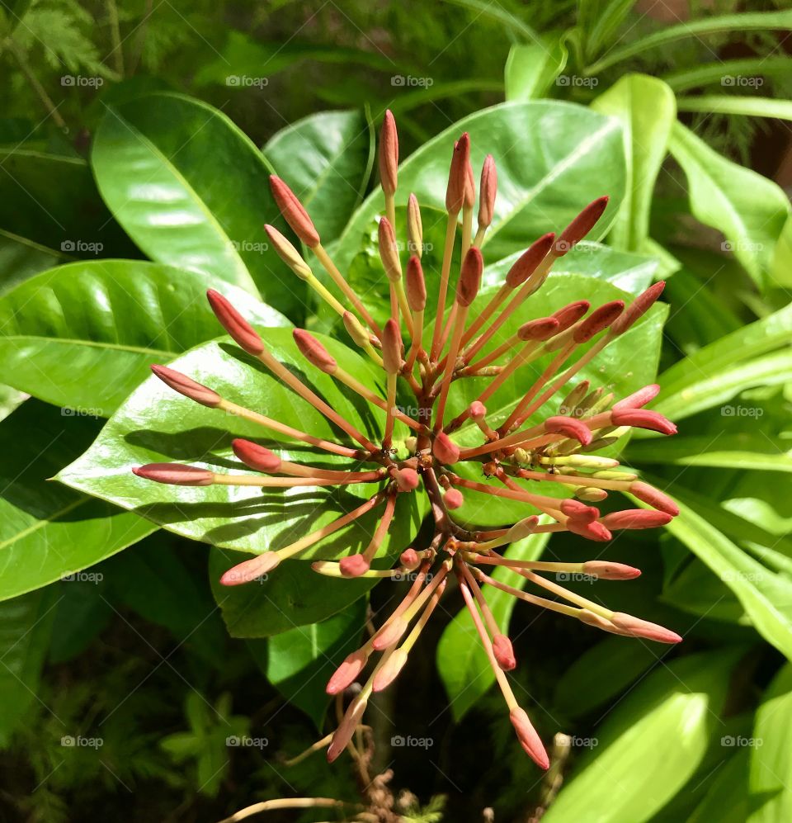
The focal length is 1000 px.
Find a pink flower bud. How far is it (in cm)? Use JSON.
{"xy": [388, 153], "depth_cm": 15.9}
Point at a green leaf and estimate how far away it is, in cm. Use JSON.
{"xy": [246, 504], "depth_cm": 15.3}
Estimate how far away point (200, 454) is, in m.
0.152
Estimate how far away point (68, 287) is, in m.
0.180
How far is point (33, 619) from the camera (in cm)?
20.7
